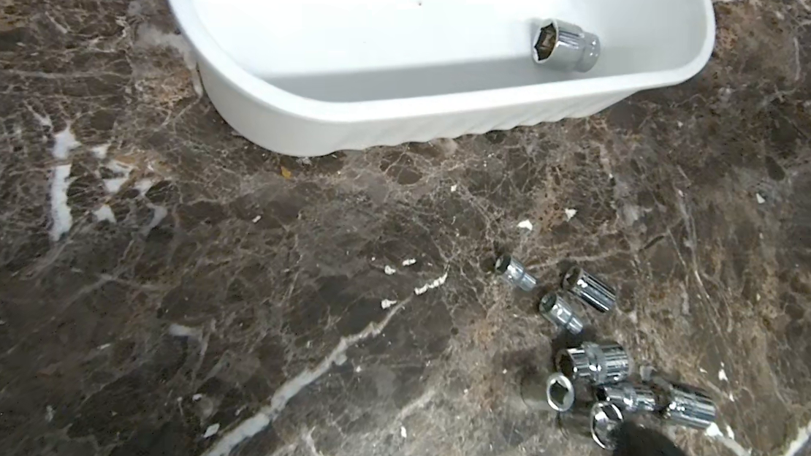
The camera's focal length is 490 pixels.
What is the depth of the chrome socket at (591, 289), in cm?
23.7
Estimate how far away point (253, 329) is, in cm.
18.2
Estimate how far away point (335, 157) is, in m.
0.216
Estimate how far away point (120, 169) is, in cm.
18.4
